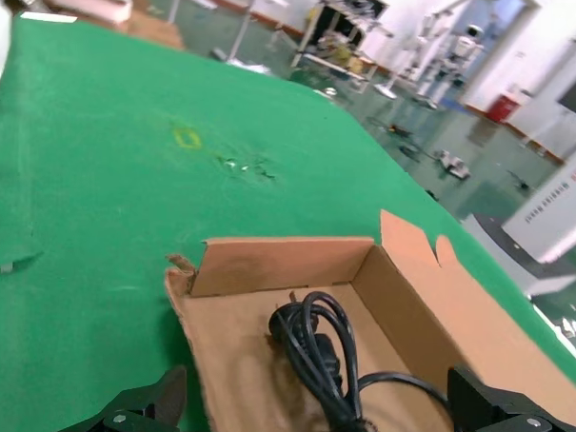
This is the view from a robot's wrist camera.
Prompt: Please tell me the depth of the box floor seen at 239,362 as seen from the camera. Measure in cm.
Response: approximately 25.6cm

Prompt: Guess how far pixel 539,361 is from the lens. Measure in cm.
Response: approximately 41.5cm

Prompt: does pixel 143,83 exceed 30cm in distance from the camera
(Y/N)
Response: Y

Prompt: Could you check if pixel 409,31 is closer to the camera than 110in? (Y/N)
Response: N

